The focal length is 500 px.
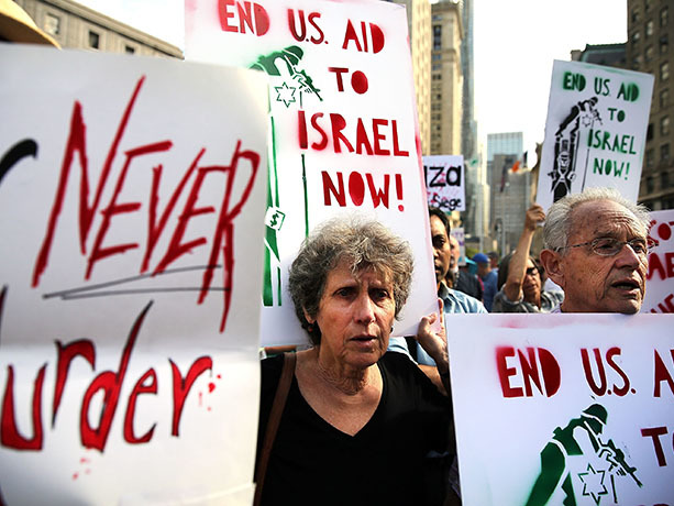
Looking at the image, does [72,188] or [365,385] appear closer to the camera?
[72,188]

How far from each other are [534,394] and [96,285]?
1170mm

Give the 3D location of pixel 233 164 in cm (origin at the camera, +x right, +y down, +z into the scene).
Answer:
(-19, -16, 92)

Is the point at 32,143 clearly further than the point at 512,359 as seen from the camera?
No

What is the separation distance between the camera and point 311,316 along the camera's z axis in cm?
166

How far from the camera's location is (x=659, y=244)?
8.50ft

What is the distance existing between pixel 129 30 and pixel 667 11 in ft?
151

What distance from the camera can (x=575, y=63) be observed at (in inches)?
122

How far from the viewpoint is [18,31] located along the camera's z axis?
928 millimetres

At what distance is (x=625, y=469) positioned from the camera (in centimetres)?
140

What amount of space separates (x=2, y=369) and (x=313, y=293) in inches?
37.5

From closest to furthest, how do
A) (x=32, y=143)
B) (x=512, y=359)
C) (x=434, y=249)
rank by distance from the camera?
(x=32, y=143), (x=512, y=359), (x=434, y=249)

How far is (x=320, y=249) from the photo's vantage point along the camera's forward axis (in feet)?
5.31

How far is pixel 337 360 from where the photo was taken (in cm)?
157

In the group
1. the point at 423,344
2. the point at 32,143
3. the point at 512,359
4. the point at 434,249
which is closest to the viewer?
the point at 32,143

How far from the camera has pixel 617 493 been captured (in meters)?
1.37

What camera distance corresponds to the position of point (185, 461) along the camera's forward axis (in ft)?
2.88

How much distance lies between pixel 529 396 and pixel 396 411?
39 cm

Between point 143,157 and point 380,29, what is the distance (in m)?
1.39

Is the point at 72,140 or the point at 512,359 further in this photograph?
the point at 512,359

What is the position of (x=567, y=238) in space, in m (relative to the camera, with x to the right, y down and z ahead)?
(0.88, -0.06, 1.94)

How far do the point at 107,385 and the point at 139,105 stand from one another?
484mm

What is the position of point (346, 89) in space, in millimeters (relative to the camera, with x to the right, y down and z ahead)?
(36, -602, 1854)
